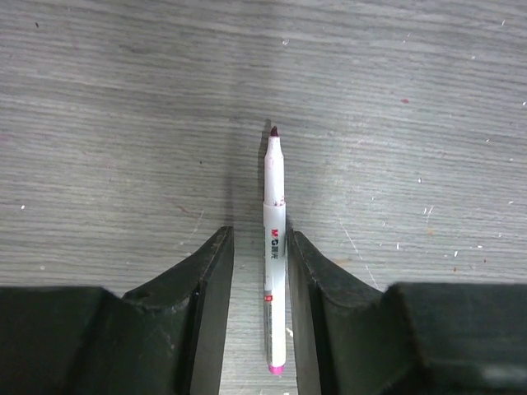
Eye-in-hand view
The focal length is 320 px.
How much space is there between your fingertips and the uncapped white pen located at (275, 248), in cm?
1.0 centimetres
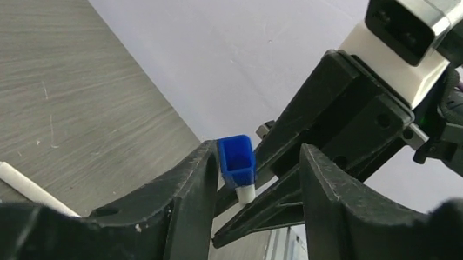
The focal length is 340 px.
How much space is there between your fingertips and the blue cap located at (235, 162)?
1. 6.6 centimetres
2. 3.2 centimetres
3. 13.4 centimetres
2
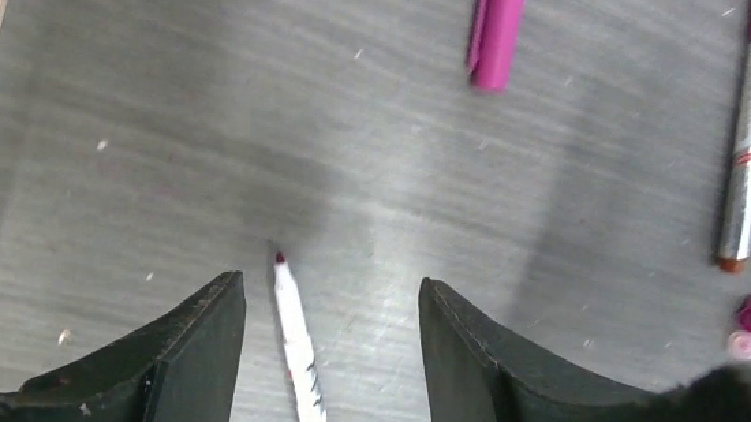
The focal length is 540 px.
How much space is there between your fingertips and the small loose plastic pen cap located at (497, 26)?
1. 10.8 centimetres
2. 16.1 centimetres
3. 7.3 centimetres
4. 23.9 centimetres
1
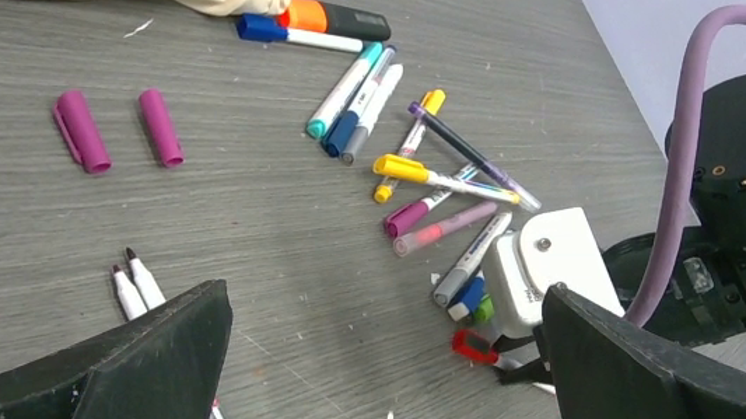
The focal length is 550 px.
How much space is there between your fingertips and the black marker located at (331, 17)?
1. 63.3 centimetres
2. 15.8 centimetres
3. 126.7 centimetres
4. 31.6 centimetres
4
